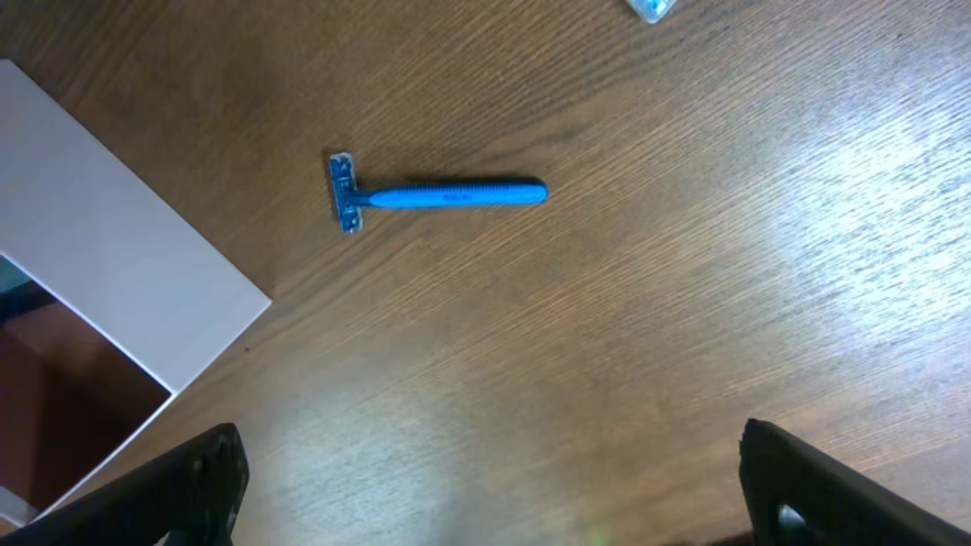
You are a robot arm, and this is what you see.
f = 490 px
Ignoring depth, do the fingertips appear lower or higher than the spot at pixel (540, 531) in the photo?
higher
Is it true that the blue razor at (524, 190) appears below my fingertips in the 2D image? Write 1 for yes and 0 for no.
0
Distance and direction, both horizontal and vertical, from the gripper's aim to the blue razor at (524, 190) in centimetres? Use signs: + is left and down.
-2.1, -0.3
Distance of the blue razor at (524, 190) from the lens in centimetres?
25.5
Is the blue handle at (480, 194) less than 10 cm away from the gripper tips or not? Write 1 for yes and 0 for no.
0
